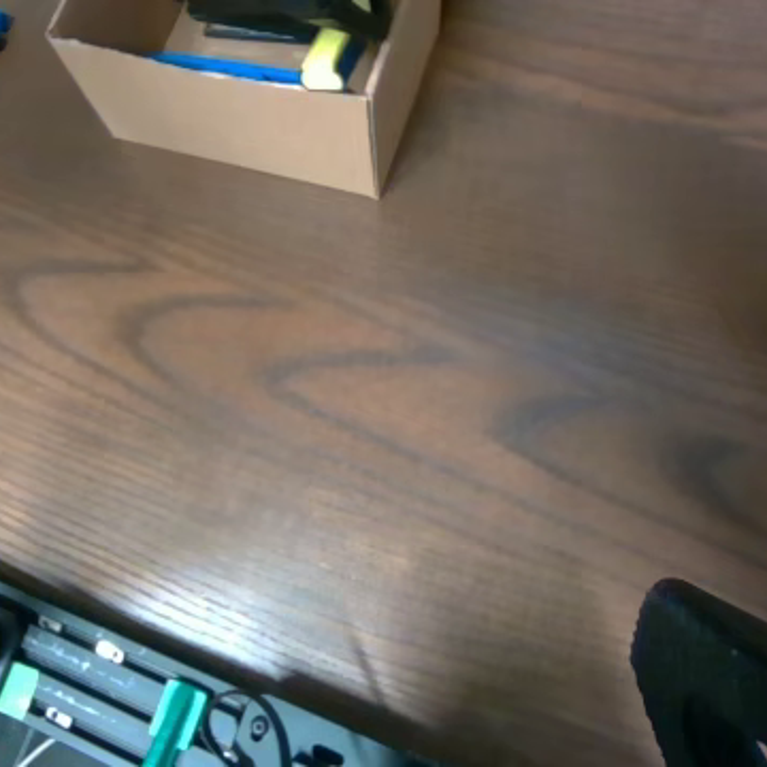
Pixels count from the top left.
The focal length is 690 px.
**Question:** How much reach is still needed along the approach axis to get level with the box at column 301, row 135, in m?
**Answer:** 0.344 m

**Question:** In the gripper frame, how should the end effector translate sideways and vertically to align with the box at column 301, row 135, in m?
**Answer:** Left by 0.003 m, up by 0.035 m

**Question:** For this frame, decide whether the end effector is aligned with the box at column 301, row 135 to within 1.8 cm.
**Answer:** Nope

